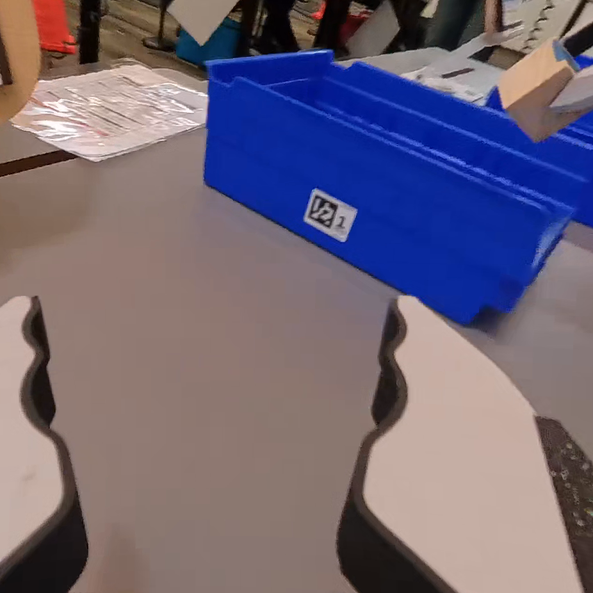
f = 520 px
Q1. Kindly provide the distance between the spot at pixel [102, 118] and the spot at pixel [6, 24].
A: 126 millimeters B: 584 millimeters C: 272 millimeters
A1. C

Q2. Kindly provide the distance between the spot at pixel [41, 565] and the spot at pixel [379, 205].
A: 755 millimeters B: 365 millimeters
A2. B

Q3. Kindly provide the distance between the spot at pixel [339, 255] and the spot at pixel [476, 535].
A: 377 millimeters B: 240 millimeters
A3. A

Q4. From this vantage point, how far off is the spot at pixel [102, 118]?
A: 544 millimeters B: 1651 millimeters C: 2875 millimeters D: 948 millimeters
A4. A

Q5. Is the spot at pixel [476, 535] or is the spot at pixel [305, 358] the farther one from the camera?
A: the spot at pixel [305, 358] B: the spot at pixel [476, 535]
A5. A

Q6. Please report the distance between the lens and the spot at pixel [6, 24].
A: 1389 millimeters B: 477 millimeters C: 814 millimeters D: 280 millimeters
A6. D

Q7. Order the spot at pixel [339, 255] and the spot at pixel [41, 565] by distance to the camera: which is closest?
A: the spot at pixel [41, 565] B: the spot at pixel [339, 255]
A7. A

